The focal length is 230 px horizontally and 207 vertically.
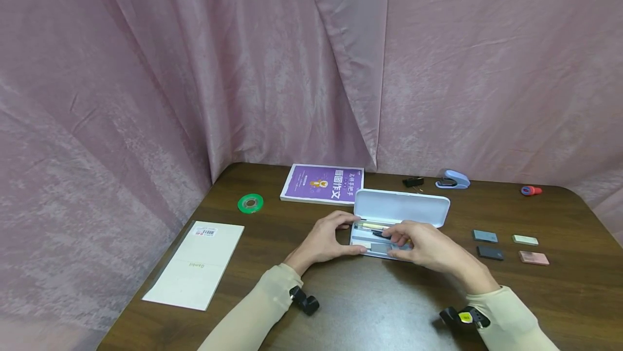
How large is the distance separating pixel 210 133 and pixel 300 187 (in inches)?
11.26

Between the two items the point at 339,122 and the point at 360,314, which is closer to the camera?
the point at 360,314

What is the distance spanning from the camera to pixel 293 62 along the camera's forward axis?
1.659 ft

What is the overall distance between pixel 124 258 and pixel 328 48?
0.643 metres

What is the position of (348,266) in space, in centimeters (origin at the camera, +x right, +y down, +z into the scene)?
(7.4, 22.1, 50.6)

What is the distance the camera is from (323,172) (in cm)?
72.2

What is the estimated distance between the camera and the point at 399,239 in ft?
1.696

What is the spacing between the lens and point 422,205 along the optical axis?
0.522 meters

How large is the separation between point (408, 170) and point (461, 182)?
138 mm

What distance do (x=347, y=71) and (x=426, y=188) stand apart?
414 millimetres

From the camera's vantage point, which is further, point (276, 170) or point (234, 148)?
point (276, 170)

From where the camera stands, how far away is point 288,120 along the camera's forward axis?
627 millimetres

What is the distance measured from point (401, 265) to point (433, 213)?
0.146m

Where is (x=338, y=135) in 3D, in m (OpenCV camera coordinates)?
(0.064, -0.115, 0.636)

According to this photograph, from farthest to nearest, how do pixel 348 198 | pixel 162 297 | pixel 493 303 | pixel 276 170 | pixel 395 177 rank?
1. pixel 276 170
2. pixel 395 177
3. pixel 348 198
4. pixel 162 297
5. pixel 493 303

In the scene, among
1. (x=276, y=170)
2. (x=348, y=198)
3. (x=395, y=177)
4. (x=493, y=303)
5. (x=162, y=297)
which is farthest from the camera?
(x=276, y=170)

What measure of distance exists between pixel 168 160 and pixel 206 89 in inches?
8.24

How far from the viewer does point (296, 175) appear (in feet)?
2.355

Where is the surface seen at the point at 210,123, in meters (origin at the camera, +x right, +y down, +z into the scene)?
(-0.258, -0.140, 0.581)

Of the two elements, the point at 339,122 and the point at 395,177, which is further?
the point at 395,177

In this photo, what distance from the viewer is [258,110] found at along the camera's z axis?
619 mm

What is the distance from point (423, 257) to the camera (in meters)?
0.411

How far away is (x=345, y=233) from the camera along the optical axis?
22.62 inches
